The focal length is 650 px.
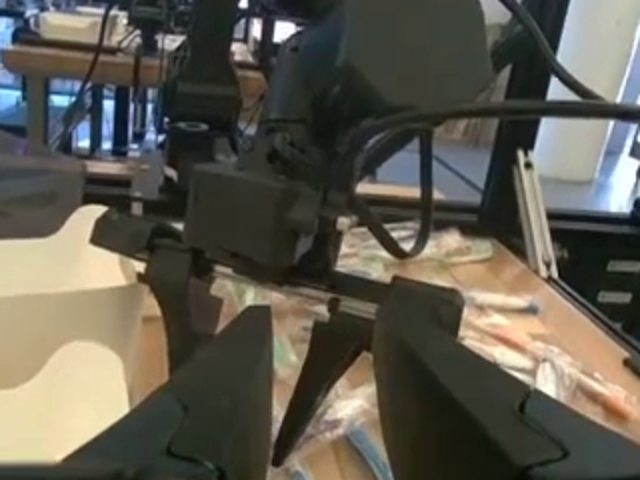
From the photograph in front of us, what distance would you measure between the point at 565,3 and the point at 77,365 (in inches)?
24.68

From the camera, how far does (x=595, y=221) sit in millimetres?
824

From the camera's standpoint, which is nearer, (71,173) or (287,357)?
(287,357)

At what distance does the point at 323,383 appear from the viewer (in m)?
0.30

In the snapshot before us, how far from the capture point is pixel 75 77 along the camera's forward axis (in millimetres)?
1827

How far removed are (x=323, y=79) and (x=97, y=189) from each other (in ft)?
1.67

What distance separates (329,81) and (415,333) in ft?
0.61

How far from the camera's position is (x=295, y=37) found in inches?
12.29

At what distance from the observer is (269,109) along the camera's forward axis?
1.056 ft

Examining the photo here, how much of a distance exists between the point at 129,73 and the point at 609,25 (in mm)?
3052

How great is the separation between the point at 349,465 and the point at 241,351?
30.0 centimetres

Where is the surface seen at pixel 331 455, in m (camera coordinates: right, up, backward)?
(0.006, -0.120, -0.368)

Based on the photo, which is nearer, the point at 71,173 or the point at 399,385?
the point at 399,385

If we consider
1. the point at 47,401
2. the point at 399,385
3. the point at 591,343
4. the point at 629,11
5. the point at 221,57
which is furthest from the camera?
the point at 629,11

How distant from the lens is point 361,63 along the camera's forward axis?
0.24 m

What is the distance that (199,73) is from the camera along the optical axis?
628 mm

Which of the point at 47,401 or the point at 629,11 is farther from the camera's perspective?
the point at 629,11

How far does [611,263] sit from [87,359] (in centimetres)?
70.2

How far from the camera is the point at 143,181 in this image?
709 mm

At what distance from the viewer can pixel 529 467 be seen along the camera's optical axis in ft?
0.20

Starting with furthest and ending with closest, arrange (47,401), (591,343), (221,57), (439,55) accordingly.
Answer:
1. (221,57)
2. (591,343)
3. (47,401)
4. (439,55)

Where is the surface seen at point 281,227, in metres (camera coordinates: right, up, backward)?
(-0.016, 0.005, -0.256)

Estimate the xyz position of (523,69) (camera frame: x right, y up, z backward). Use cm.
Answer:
(22.1, 18.7, -71.7)
